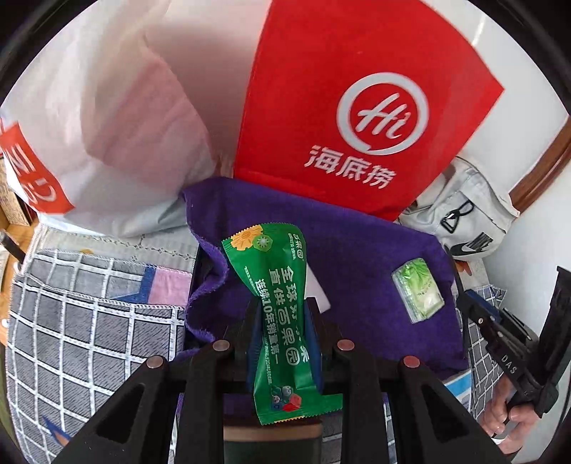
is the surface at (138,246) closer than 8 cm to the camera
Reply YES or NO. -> NO
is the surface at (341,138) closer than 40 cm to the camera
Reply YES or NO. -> YES
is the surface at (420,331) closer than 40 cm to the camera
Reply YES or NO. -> YES
